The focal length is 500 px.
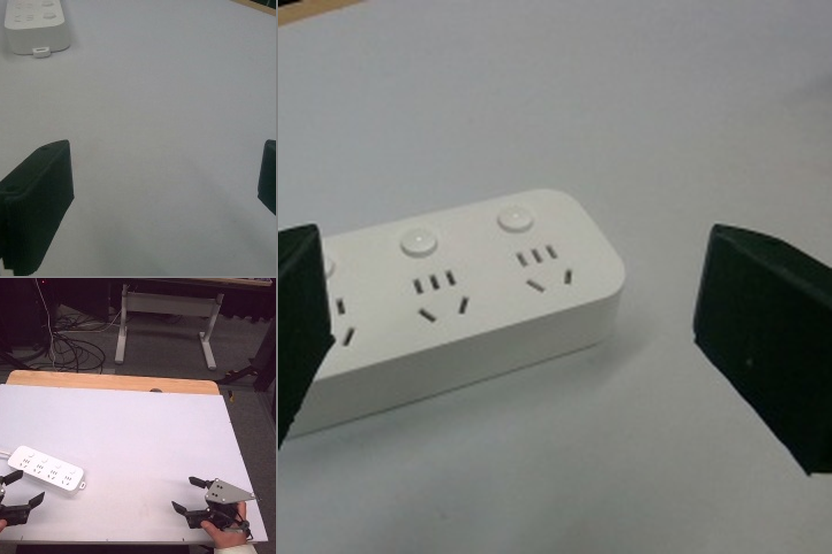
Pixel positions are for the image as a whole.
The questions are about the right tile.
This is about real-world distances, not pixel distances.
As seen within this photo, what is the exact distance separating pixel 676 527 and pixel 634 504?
0.014 meters

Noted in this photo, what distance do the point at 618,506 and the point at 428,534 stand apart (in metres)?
0.062

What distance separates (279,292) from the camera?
0.256 ft

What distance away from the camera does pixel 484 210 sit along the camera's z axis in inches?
8.51

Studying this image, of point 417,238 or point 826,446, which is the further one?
point 417,238

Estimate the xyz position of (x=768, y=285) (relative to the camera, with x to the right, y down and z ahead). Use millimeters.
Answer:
(36, 1, 92)

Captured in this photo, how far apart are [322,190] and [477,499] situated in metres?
0.188

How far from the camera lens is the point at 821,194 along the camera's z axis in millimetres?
299

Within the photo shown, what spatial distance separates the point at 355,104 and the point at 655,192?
20.7cm

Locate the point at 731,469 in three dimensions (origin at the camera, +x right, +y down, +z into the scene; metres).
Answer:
(0.060, 0.067, 0.184)

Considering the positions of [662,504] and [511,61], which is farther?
[511,61]

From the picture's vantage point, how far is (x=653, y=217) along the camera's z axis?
0.272 metres

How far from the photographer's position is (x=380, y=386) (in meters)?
0.170

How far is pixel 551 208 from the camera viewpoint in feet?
0.729

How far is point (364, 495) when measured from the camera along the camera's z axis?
160 millimetres

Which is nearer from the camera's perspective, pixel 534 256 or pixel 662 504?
pixel 662 504

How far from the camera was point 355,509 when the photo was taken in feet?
0.514

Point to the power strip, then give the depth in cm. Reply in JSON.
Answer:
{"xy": [451, 301], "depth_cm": 18.2}
